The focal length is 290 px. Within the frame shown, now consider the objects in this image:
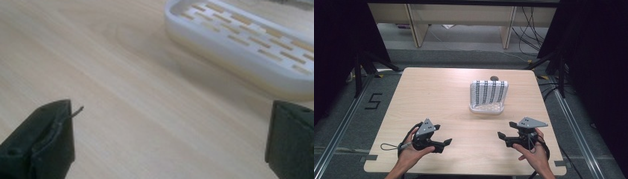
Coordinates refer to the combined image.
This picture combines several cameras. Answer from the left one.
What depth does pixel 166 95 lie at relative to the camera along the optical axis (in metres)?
0.248

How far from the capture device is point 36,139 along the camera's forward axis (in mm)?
71

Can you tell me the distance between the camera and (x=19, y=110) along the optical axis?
0.248 meters

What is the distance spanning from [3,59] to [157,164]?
20.2cm

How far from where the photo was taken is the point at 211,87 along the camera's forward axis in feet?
0.822

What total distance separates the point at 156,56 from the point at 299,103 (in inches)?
5.13

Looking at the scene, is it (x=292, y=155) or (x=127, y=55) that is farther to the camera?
(x=127, y=55)

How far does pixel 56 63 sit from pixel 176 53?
11.9 centimetres

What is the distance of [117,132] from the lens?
8.91 inches

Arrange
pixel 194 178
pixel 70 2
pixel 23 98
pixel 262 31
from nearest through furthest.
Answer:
pixel 194 178, pixel 23 98, pixel 262 31, pixel 70 2

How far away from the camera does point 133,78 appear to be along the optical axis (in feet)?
0.866

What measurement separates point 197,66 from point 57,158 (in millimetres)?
203

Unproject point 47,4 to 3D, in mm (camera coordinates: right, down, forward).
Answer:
(-137, -105, 357)

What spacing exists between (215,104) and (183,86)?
34 mm

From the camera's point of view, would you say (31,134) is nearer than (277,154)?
Yes

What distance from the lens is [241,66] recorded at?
0.805 feet

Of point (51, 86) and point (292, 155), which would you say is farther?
point (51, 86)

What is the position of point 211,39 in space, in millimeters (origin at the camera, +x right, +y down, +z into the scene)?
(46, -43, 254)

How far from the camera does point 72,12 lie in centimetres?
34.1

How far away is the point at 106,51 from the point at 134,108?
0.266 feet

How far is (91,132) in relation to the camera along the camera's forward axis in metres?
0.228

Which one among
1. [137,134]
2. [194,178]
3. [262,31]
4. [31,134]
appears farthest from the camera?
[262,31]

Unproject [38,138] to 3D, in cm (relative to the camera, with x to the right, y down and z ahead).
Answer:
(-3.0, 1.2, 7.2)
